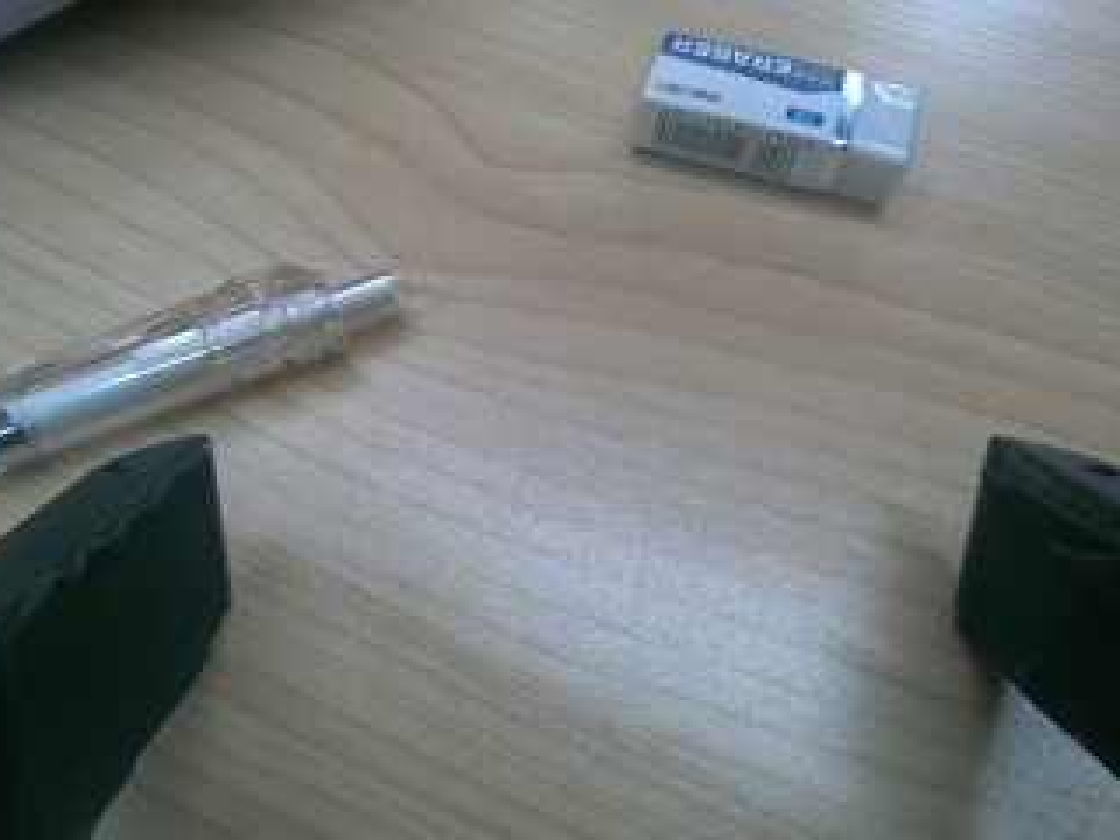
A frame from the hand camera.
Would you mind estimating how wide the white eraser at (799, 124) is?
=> 19 mm
